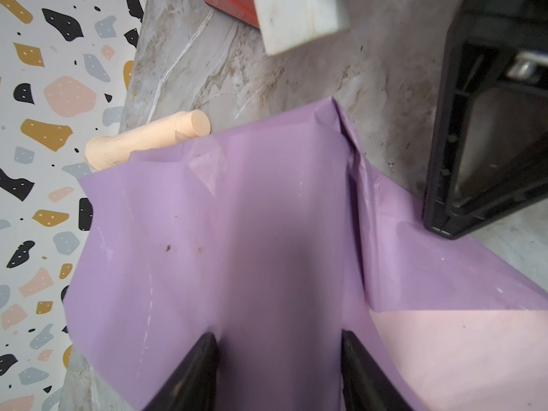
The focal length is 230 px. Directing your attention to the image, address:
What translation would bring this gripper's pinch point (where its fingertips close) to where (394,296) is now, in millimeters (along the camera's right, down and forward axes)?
(63, -10, 28)

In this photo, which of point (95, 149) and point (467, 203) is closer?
point (467, 203)

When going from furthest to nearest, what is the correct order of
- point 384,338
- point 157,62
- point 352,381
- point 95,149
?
point 157,62
point 95,149
point 384,338
point 352,381

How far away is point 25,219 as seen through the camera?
1.194 ft

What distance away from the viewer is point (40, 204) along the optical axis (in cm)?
37.4

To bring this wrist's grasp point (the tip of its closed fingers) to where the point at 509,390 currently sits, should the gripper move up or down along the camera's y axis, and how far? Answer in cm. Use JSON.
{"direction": "down", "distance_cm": 1.8}

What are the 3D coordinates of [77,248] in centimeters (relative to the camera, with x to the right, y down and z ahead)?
(-35.2, 7.2, 41.7)

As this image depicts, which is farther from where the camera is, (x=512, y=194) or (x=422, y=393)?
(x=422, y=393)

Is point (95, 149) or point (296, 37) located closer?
point (296, 37)

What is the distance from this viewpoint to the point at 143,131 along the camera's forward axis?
10.29 inches

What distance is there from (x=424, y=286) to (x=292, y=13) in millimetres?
128

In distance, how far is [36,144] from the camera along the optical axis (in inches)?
14.25

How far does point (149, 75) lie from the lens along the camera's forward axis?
35.1cm

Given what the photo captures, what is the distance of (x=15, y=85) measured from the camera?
33.9 centimetres

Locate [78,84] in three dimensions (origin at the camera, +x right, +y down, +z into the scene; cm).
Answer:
(-31.2, -18.0, 38.6)

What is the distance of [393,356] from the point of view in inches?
4.59

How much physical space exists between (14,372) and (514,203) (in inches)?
25.68

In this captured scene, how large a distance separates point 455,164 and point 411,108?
0.059 metres

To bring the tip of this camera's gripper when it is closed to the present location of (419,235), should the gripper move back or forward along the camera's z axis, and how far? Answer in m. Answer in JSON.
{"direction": "forward", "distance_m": 0.026}

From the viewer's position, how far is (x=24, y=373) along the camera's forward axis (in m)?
0.385

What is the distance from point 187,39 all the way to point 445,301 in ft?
1.172

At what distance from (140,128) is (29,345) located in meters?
0.419

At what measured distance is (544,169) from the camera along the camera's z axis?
78mm

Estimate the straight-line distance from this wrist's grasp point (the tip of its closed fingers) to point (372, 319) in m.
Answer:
0.063

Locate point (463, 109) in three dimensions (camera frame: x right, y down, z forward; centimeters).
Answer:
(6.3, -3.0, 7.6)

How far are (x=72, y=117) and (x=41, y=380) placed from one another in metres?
0.434

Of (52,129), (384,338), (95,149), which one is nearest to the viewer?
(384,338)
